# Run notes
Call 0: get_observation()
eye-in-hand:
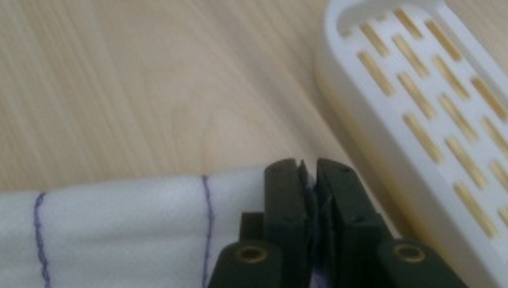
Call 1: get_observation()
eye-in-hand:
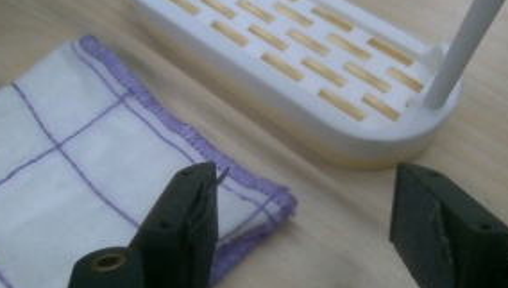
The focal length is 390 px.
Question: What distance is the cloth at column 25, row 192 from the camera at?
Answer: 15.8 cm

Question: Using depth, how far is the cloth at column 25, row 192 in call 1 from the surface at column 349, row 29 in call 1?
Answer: 15.4 cm

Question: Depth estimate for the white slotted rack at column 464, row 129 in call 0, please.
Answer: 14.6 cm

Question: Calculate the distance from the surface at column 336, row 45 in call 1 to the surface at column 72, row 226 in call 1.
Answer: 13.3 cm

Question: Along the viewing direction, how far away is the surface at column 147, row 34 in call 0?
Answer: 16.8 cm

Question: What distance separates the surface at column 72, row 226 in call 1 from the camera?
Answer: 14.8 cm

